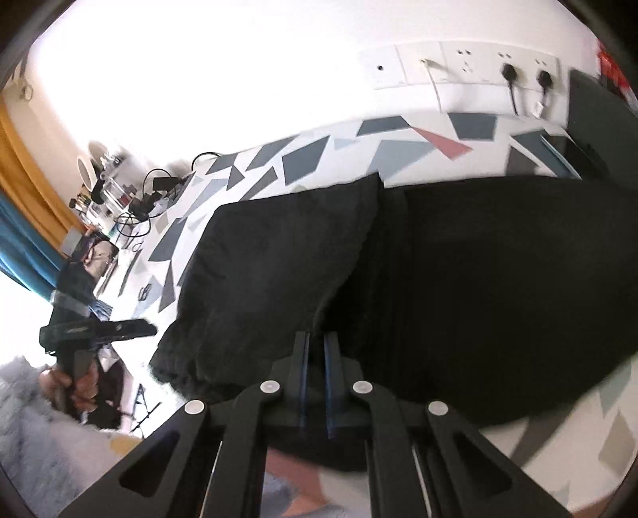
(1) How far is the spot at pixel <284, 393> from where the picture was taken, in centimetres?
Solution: Looks like 7.6 centimetres.
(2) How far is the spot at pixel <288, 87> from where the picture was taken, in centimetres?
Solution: Looks like 43.1 centimetres.
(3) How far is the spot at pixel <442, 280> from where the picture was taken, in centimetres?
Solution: Looks like 17.9 centimetres.
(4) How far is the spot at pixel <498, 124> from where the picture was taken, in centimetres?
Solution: Looks like 29.3 centimetres.
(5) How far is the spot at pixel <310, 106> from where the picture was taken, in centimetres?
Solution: Looks like 46.3 centimetres.
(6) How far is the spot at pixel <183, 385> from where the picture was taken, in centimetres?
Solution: Looks like 22.8 centimetres.
